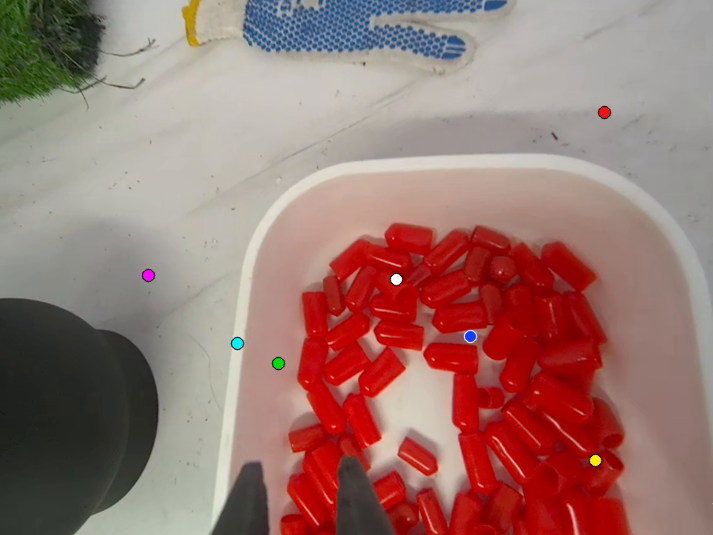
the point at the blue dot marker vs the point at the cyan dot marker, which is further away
The point at the blue dot marker
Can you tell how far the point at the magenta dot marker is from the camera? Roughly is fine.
26 centimeters
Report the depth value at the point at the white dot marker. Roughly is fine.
22 centimeters
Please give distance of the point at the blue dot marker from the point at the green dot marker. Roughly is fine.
9 centimeters
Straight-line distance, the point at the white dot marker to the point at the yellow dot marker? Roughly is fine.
11 centimeters
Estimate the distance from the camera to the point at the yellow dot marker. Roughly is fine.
20 centimeters
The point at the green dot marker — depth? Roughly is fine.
21 centimeters
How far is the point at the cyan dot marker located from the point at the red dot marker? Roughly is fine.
22 centimeters
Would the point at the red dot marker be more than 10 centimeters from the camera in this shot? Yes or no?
Yes
